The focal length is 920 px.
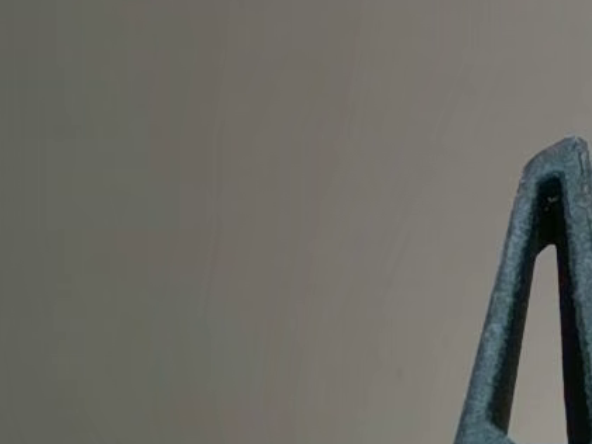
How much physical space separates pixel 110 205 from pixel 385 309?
0.20 m

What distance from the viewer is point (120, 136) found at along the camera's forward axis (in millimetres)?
573

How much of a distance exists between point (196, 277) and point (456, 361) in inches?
8.12

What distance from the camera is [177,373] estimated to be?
718 mm

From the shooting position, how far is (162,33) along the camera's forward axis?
0.52 m

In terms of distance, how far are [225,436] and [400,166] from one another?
0.31m

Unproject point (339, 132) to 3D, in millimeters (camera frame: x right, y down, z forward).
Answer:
(28, -54, 561)

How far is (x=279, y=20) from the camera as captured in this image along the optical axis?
0.51 meters

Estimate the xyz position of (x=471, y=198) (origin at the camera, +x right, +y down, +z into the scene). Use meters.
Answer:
(0.115, -0.015, 0.590)

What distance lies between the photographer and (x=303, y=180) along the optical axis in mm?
588

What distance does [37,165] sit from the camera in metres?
0.59

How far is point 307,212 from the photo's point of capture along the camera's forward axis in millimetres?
606

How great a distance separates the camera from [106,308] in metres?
0.67

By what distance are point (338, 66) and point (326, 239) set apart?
13.5 cm

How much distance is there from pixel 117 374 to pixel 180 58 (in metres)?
0.28

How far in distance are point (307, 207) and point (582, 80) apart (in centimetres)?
19.4

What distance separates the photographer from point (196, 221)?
615 millimetres

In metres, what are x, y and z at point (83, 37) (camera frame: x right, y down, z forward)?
(-0.110, -0.100, 0.529)
